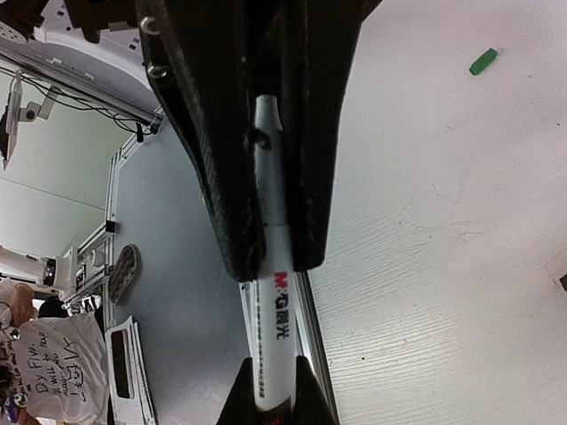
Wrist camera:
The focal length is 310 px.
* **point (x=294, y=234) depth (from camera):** 6.5 centimeters
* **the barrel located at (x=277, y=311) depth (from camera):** 6.4 centimeters
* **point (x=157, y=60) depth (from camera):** 8.0 centimeters
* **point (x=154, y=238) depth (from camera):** 56.9 centimeters
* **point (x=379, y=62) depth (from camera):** 36.3 centimeters
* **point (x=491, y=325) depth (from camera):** 22.2 centimeters
